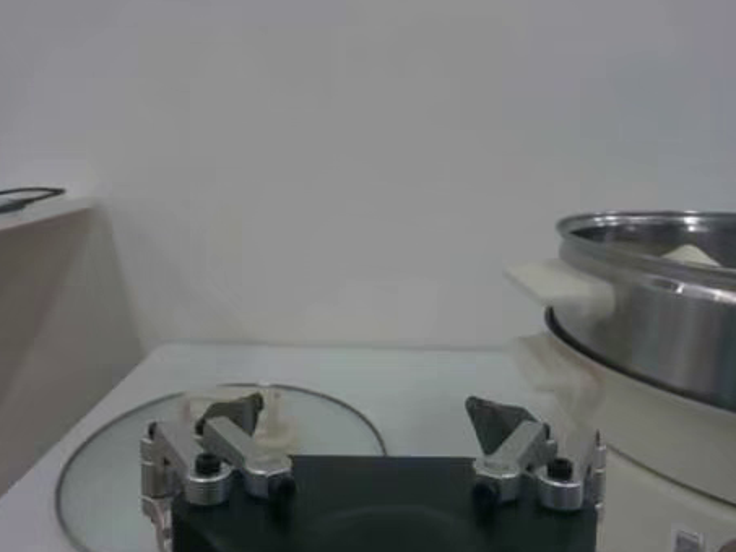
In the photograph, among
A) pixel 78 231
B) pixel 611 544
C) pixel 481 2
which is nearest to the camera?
pixel 611 544

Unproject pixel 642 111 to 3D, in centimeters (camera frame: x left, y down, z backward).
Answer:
(-34.0, -20.4, -67.1)

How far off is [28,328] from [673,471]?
2.608 feet

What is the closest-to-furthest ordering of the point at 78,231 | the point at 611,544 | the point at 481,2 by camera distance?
1. the point at 611,544
2. the point at 481,2
3. the point at 78,231

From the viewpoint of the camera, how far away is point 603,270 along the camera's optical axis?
1.095 feet

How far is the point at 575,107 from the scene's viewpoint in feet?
2.200

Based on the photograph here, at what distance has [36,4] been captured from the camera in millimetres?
647

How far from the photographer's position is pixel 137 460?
18.42 inches

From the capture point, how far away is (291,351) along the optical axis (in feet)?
2.334

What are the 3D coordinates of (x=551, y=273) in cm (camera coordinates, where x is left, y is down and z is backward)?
(-12.2, -0.2, -36.1)

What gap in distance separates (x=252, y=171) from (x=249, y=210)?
51 millimetres

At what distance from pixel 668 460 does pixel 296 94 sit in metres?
0.557

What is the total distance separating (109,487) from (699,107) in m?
0.767

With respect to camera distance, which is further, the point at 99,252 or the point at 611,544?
the point at 99,252

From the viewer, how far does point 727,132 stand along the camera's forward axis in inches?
26.52

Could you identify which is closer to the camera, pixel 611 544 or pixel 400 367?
pixel 611 544

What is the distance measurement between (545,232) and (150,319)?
0.552 m

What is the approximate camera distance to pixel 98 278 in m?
0.729

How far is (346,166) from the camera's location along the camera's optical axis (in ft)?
2.264

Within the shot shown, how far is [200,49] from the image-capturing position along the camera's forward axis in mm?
658

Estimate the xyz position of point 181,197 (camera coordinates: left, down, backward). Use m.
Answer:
(0.249, -0.105, -0.702)

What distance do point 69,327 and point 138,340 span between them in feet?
0.335
